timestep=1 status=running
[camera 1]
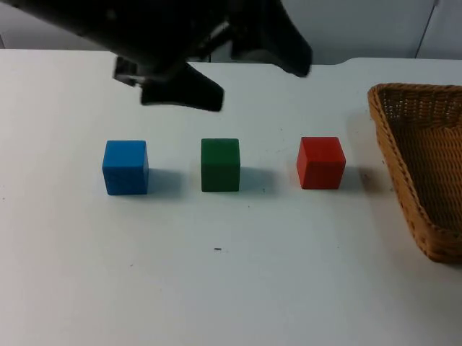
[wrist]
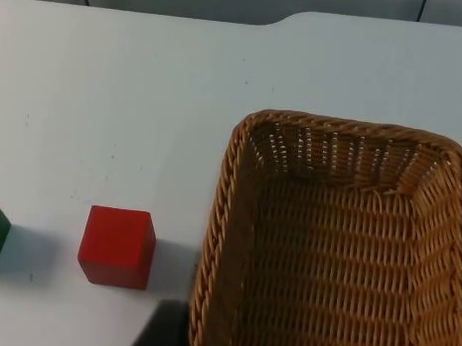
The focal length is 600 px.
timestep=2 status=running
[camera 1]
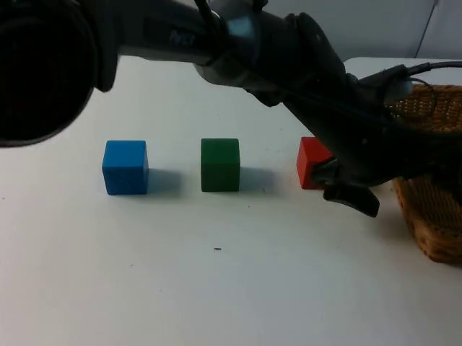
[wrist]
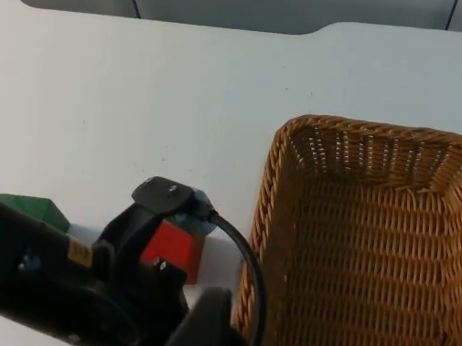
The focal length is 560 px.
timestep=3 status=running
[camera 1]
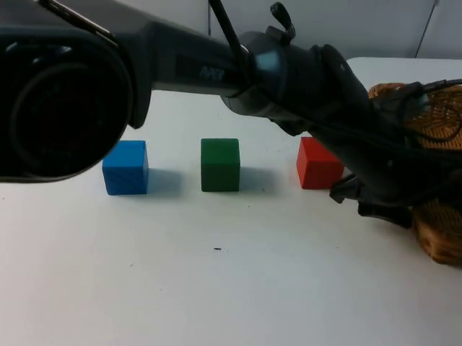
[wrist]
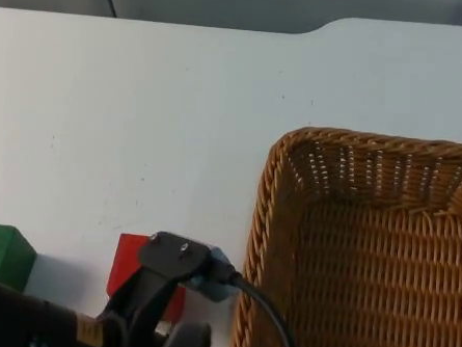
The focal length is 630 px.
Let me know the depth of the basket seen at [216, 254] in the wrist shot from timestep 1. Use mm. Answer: About 456 mm
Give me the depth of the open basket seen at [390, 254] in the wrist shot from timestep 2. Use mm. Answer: About 498 mm
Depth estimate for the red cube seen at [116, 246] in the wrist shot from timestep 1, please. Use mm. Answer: About 473 mm
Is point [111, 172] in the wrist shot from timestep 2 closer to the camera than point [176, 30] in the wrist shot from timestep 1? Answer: Yes
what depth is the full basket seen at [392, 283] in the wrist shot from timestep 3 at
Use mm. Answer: About 497 mm
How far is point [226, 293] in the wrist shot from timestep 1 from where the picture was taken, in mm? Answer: About 467 mm
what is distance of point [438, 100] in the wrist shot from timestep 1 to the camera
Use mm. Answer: About 612 mm
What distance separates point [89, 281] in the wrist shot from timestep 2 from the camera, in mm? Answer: About 318 mm
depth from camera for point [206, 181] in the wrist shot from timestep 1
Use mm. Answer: About 565 mm
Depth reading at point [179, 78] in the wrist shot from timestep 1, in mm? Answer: About 633 mm
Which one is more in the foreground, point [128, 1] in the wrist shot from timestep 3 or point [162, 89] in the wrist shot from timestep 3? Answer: Point [162, 89] in the wrist shot from timestep 3
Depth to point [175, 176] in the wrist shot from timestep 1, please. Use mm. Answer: About 568 mm
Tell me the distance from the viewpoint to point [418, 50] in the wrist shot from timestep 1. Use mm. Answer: About 648 mm
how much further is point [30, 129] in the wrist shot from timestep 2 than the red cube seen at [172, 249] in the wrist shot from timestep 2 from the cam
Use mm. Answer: About 147 mm
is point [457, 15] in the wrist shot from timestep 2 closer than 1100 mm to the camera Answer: Yes
